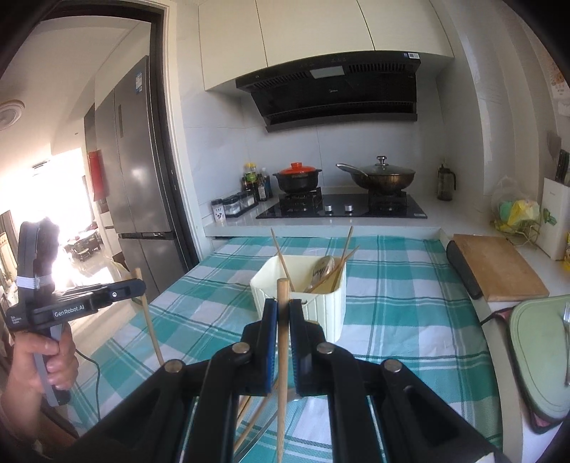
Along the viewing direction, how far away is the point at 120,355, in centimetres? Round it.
37

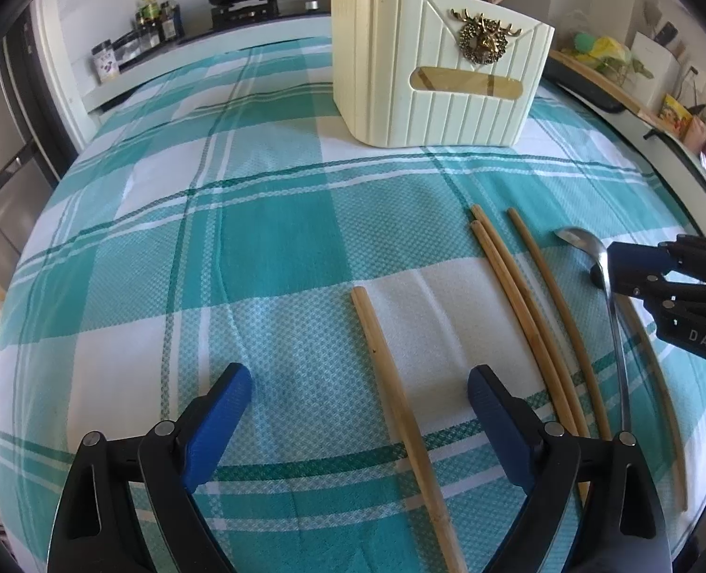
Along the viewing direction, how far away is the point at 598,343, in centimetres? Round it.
12

